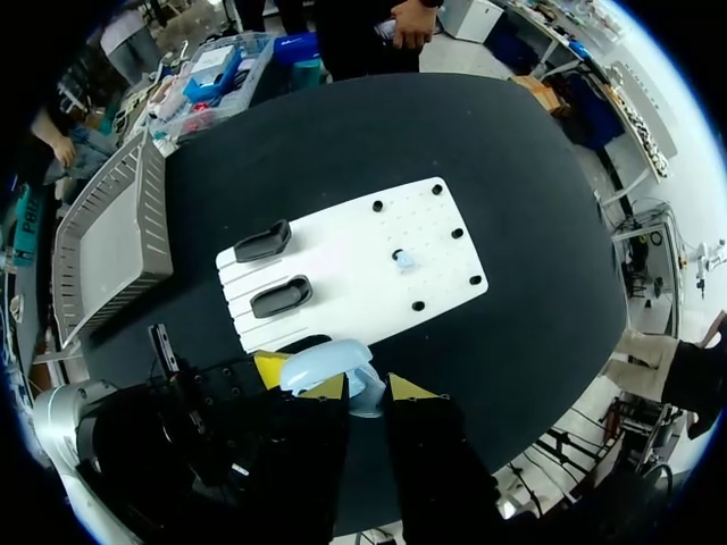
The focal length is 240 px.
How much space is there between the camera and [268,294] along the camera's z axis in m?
0.223

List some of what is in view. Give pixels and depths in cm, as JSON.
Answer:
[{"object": "earbud", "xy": [366, 397], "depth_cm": 10.4}]

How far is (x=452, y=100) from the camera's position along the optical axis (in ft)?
1.009

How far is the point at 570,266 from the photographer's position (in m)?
0.309

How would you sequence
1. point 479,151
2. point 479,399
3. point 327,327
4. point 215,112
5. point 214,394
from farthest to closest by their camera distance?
point 215,112
point 479,151
point 479,399
point 327,327
point 214,394

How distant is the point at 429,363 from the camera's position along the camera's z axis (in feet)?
0.879

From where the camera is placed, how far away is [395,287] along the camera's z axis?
0.262m

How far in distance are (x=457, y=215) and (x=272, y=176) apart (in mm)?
239

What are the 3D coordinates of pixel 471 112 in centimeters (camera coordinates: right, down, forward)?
(18.0, -30.0, 30.9)

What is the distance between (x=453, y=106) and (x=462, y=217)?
220 millimetres

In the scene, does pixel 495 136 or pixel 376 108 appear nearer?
pixel 376 108

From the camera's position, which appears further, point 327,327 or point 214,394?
point 327,327

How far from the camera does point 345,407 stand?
0.084m

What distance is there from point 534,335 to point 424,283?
202 millimetres

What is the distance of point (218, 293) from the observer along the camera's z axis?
0.810 ft

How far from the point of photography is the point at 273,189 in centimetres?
26.4

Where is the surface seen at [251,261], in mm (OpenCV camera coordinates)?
(-121, -24, 226)

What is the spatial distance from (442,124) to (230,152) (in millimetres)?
320
